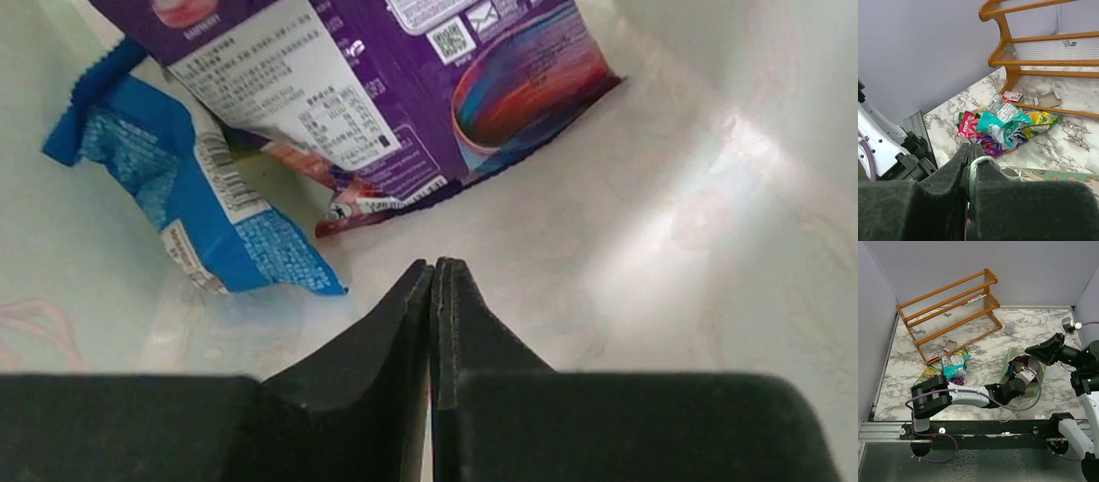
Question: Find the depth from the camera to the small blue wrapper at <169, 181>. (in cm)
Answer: The small blue wrapper at <169, 181> appears at a camera distance of 21.4cm.

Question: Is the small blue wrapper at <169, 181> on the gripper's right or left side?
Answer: With respect to the fingers, the small blue wrapper at <169, 181> is located on the left.

